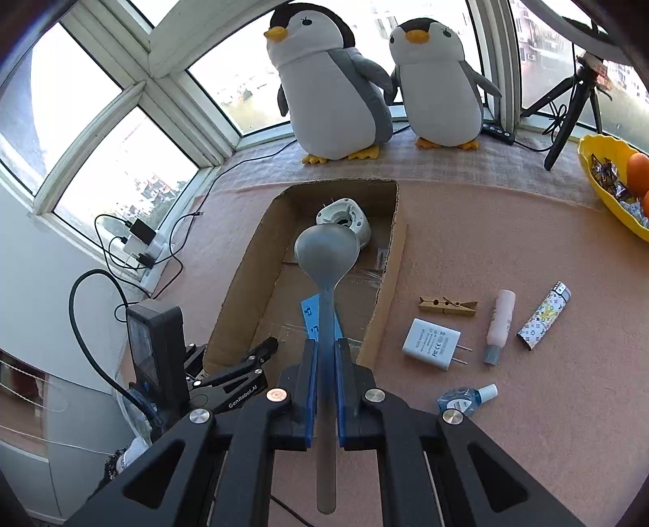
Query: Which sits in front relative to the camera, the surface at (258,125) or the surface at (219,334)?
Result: the surface at (219,334)
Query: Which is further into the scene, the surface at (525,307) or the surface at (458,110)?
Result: the surface at (458,110)
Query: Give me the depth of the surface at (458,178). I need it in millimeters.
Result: 291 mm
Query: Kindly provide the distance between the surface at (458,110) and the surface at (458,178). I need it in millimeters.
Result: 105 mm
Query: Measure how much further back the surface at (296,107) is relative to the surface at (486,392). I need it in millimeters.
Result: 169 mm
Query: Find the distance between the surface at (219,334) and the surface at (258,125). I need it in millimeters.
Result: 581 mm
